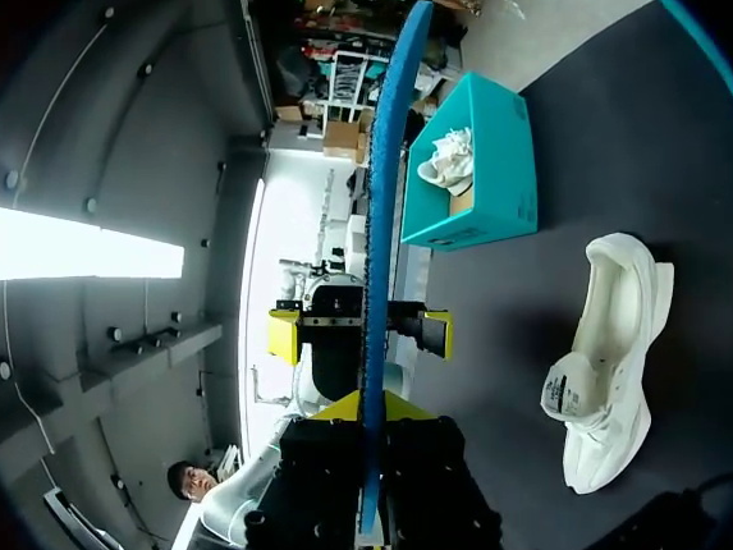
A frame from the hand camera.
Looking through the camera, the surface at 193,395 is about 385 cm away.
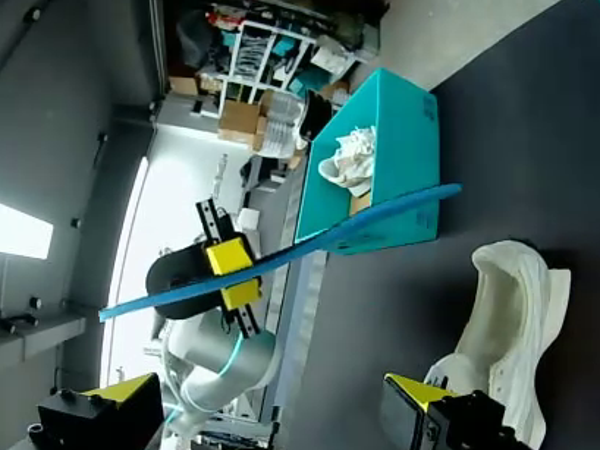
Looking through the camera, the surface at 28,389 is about 251 cm away.
